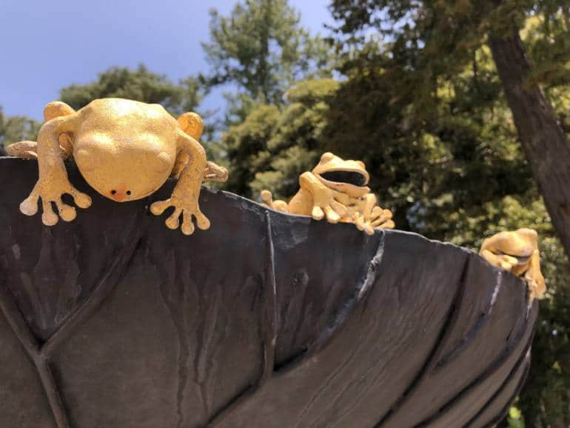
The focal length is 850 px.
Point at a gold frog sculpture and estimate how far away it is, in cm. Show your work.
Location: (120, 159)
Edge pixels: (7, 149), (226, 171)
Span in pixels = sqrt((226 - 7)^2 + (171 - 149)^2) = 220 px
True span: about 28.0 cm
Distance = focal length * true span / span in pixels = 850 * 28.0 / 220 = 108.2 cm
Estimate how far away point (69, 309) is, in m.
1.100
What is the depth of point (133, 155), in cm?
105.3
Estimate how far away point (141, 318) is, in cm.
112.8
